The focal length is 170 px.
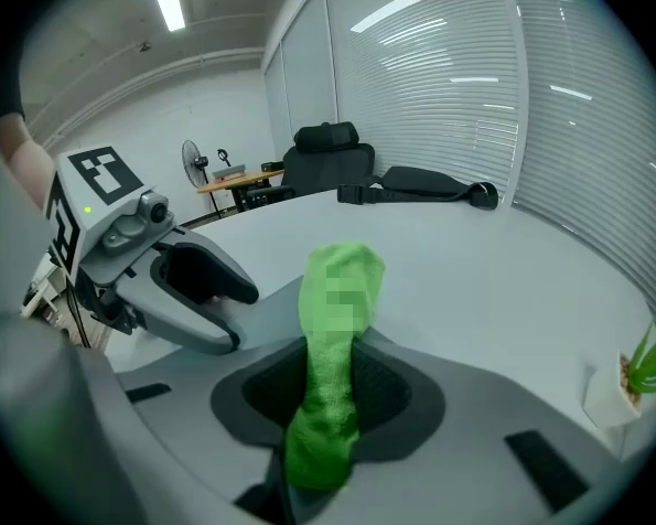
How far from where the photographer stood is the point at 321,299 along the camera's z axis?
10.6 cm

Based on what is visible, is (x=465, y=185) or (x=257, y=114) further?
(x=257, y=114)

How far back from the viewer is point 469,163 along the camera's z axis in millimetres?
451

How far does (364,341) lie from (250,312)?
0.355 feet

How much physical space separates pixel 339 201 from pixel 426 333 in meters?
0.37

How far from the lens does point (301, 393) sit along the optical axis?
0.292ft

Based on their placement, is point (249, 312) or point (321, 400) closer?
point (321, 400)

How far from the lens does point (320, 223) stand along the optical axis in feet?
1.06

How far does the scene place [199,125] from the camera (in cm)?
186.8

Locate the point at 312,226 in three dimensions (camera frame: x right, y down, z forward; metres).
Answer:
(-0.030, -0.069, 0.314)

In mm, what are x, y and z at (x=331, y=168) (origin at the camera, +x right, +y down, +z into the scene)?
(18, -554, 894)

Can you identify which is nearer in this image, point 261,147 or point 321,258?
point 321,258

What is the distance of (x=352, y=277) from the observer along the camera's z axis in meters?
0.11

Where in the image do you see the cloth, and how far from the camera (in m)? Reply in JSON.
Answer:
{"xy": [332, 353], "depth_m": 0.094}

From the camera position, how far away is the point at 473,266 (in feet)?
0.59

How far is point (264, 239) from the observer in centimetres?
29.1

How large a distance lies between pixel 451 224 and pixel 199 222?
3.69 m

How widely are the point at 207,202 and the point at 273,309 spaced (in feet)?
11.42
